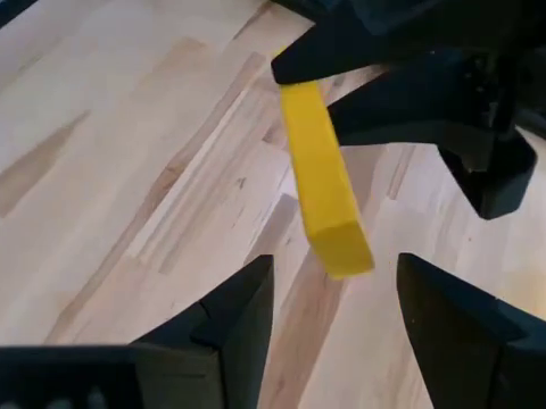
> Guess how far the spot at (100, 384) is from the lens.
A) 1.5 inches
B) 2.2 inches
C) 1.0 inches
D) 3.2 inches
A) 1.5 inches
> I want the one farther from the camera, the spot at (348, 90) or the spot at (262, 260).
A) the spot at (262, 260)
B) the spot at (348, 90)
B) the spot at (348, 90)
> Which sits closer to the camera, the spot at (418, 136) or the spot at (331, 263), in this frame?
A) the spot at (331, 263)
B) the spot at (418, 136)
A) the spot at (331, 263)
> Depth comparison between the spot at (348, 316) and the spot at (50, 46): which is farther?
A) the spot at (50, 46)
B) the spot at (348, 316)
A) the spot at (50, 46)
> The spot at (348, 316) is how far from the spot at (50, 46)?
A) 15.1 inches
B) 4.5 inches
C) 2.4 inches
D) 8.2 inches
A) 15.1 inches
